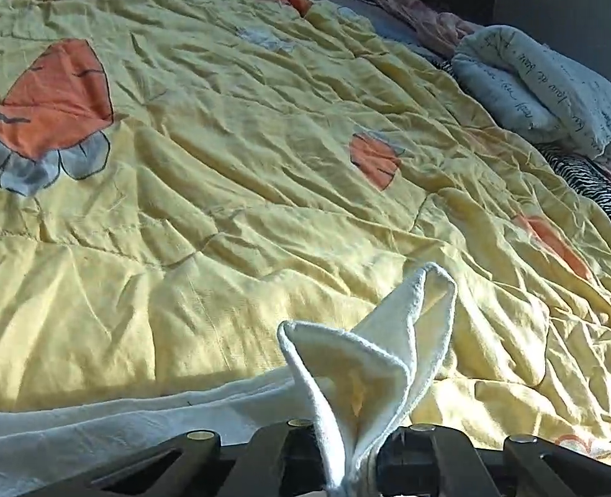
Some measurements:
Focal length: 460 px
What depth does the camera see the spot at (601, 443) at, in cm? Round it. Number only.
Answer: 22
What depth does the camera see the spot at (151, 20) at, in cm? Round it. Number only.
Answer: 43
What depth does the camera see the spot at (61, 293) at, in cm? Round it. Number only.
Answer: 19
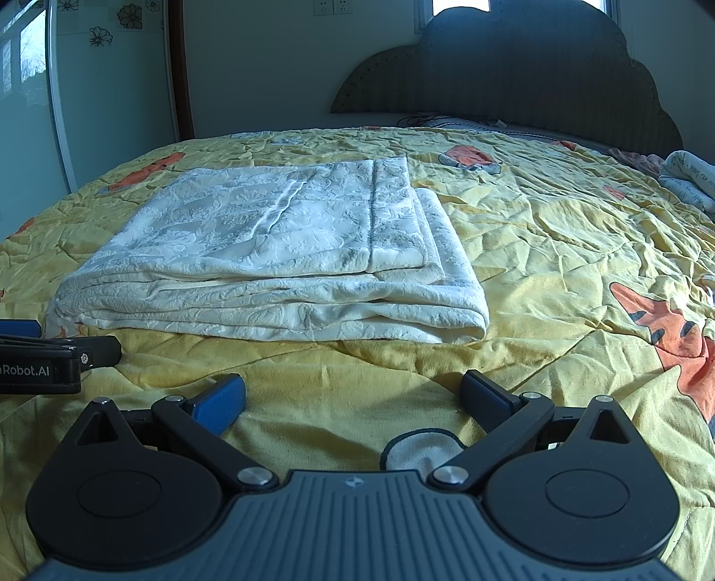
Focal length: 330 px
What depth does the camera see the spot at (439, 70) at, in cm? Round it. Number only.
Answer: 115
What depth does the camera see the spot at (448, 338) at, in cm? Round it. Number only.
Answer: 16
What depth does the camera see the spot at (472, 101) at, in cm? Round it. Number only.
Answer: 121
